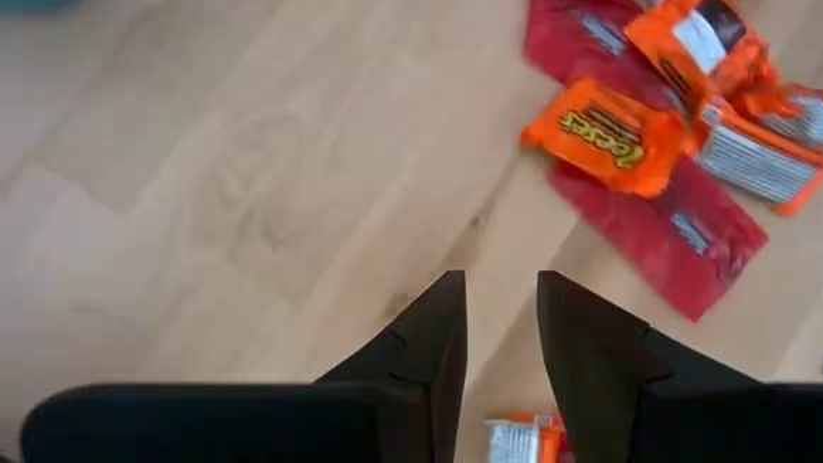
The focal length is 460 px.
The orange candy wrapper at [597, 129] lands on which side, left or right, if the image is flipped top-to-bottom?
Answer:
Right
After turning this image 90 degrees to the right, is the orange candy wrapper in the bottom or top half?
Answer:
Bottom
